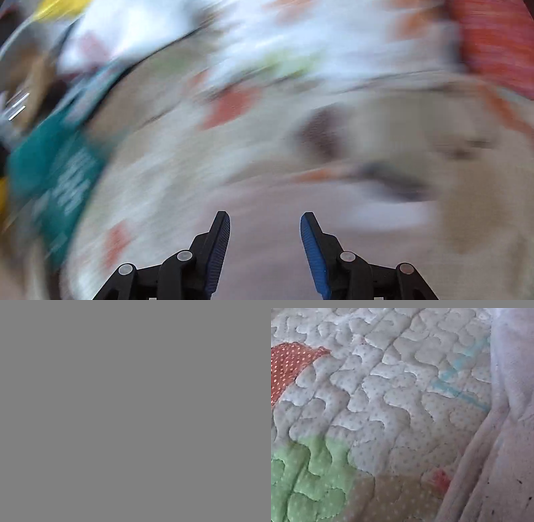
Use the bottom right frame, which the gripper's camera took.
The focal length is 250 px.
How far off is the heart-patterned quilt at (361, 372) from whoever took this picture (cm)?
approximately 17.6 cm
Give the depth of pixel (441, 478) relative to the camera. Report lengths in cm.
approximately 12.7 cm
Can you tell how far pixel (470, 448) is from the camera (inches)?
approximately 4.9 in
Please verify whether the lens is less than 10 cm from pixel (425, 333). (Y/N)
N
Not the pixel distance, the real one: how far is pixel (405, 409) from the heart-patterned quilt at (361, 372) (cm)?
approximately 4.6 cm
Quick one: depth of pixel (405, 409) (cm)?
approximately 15.6 cm
